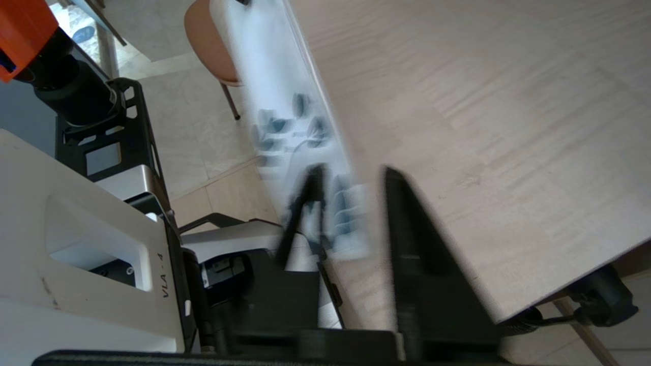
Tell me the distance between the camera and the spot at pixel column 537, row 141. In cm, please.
22.9
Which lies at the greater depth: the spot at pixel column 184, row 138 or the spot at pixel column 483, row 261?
spot at pixel column 184, row 138
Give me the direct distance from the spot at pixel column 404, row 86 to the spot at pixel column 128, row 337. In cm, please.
36.0
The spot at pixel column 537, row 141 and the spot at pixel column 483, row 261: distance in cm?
9.9
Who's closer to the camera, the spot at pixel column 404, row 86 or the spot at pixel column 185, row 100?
spot at pixel column 404, row 86
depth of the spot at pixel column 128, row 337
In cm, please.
32.5
